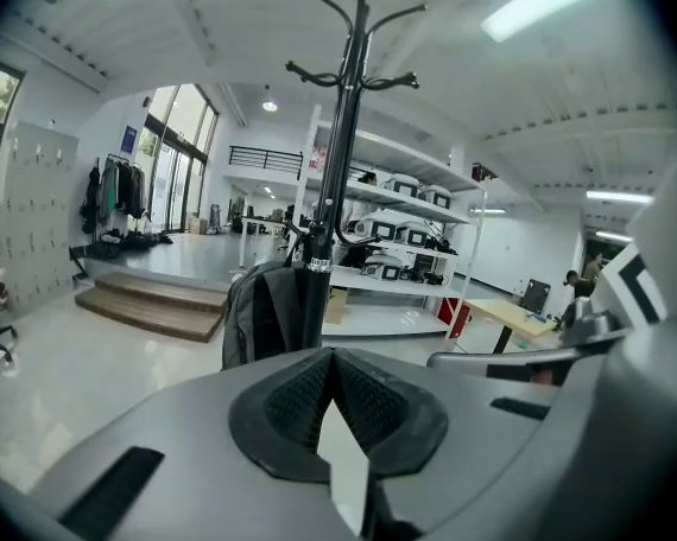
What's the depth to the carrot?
This photo doesn't show any carrot.
